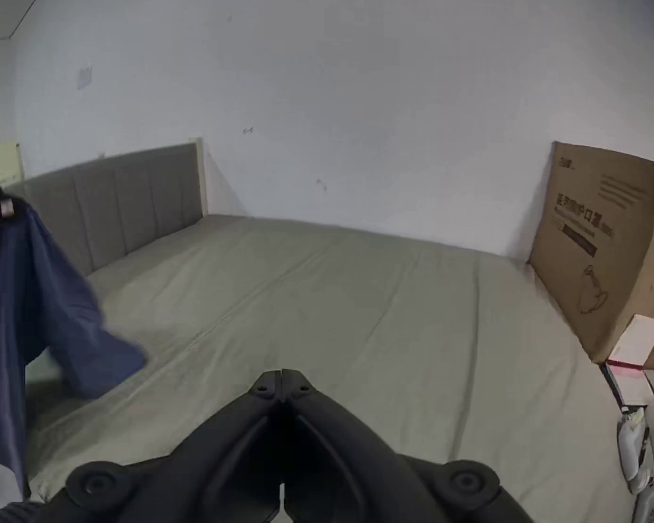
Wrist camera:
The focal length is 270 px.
Are the camera and point x=150, y=445 separated by more than 0.1 metres? Yes or no?
=> yes
which one is more distant point x=412, y=177 or point x=340, y=285
=> point x=412, y=177
Work out how far point x=150, y=445 is from point x=340, y=285. In m, please. Round it. Leave out the unit.
=> 0.55
point x=92, y=398 vs point x=172, y=233, which is further away
=> point x=172, y=233
Are the camera and point x=126, y=366 separated by more than 0.2 metres? Yes or no?
=> yes
What's the z-distance of point x=128, y=406 from the camera? In m, please. Round it. Leave out the unit.
=> 0.30
